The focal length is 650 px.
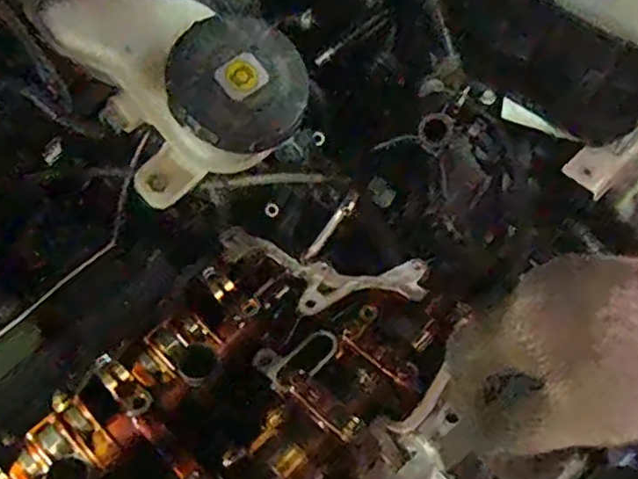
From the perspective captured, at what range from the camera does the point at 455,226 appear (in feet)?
1.736

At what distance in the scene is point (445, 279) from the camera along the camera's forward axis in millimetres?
532

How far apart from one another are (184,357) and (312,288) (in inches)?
3.98

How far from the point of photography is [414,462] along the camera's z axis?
0.408 m

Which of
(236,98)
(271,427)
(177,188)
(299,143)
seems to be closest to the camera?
(236,98)

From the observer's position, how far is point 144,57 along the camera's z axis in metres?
0.342

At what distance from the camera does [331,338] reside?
44.1 cm

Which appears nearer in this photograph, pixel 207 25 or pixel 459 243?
pixel 207 25

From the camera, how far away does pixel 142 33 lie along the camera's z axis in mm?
345

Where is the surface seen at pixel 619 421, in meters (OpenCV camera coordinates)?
(0.133, 0.080, 0.289)

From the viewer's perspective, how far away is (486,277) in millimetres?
525

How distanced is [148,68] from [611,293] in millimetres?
255

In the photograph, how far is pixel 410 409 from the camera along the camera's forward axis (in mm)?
397

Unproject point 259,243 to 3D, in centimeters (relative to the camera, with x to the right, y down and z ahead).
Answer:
(-4.6, 0.3, 50.0)

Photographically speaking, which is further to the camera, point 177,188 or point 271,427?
point 271,427

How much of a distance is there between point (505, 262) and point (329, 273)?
0.149 meters

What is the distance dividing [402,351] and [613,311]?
0.509 feet

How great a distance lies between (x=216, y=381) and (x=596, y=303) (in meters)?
0.248

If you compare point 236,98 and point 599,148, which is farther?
point 599,148

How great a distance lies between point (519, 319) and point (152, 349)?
25.4 cm

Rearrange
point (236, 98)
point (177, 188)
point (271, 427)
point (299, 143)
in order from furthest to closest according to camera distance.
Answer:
point (299, 143)
point (271, 427)
point (177, 188)
point (236, 98)

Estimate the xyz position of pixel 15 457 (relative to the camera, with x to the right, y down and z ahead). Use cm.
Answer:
(-19.4, 13.9, 41.3)

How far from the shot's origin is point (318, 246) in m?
0.493
